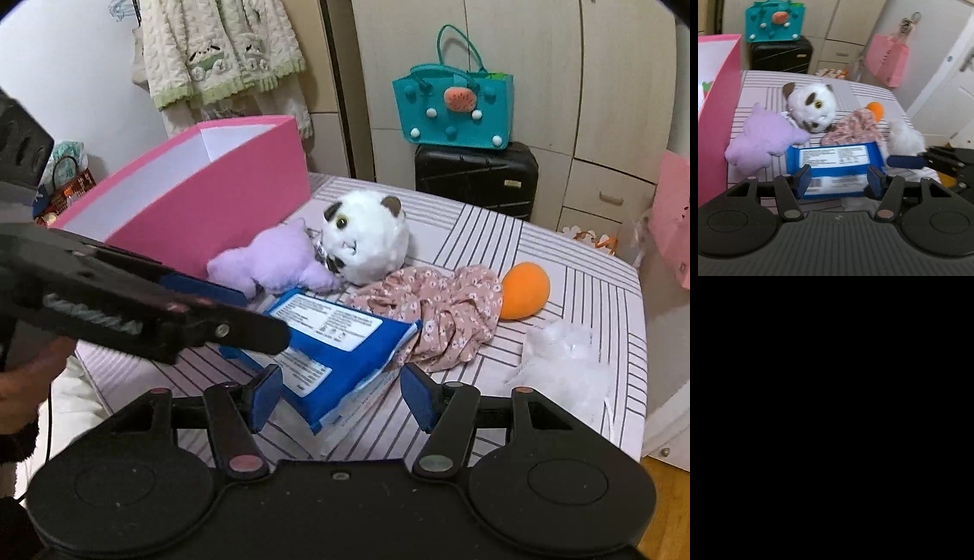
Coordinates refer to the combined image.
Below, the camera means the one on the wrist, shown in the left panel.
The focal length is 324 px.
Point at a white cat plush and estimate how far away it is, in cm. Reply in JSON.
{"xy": [367, 241], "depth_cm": 23.0}
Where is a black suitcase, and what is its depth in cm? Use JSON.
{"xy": [473, 177], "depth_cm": 75.3}
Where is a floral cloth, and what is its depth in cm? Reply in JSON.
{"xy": [436, 305], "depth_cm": 19.6}
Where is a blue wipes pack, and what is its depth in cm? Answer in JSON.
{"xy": [341, 345], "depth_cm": 18.5}
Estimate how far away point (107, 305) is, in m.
0.08
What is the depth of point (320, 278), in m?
0.26
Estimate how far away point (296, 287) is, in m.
0.27
